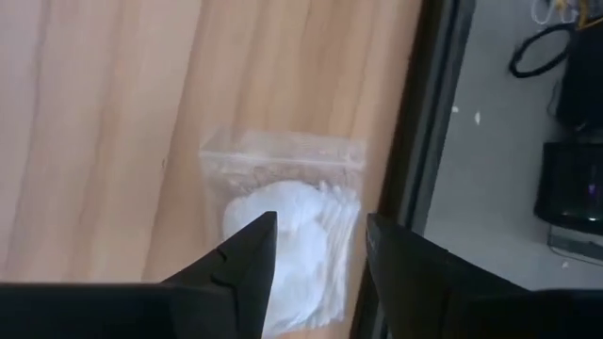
Checking: how far is the white packet near [287, 234] from pixel [342, 84]? In inches, please. -> ~3.6 inches
Which one is deeper in the image, pixel [573, 190] or the black frame rail near [428, 141]? -> pixel [573, 190]
If you measured straight from pixel [573, 190] to the black frame rail near [428, 141] with a ruler, what would you get? In inches, please. -> ~80.8 inches
How far off is the white packet near [287, 234] from whoever took this picture? In inches, please. -> ~6.5 inches
If you measured from the camera, would pixel [342, 84] or pixel [533, 185] be closer? -> pixel [342, 84]
Please identify which of pixel [536, 47] and pixel [37, 123] is nearest the camera. -> pixel [37, 123]
Find the distance between pixel [308, 179] and the camera. In inches, please. -> ~6.8 inches
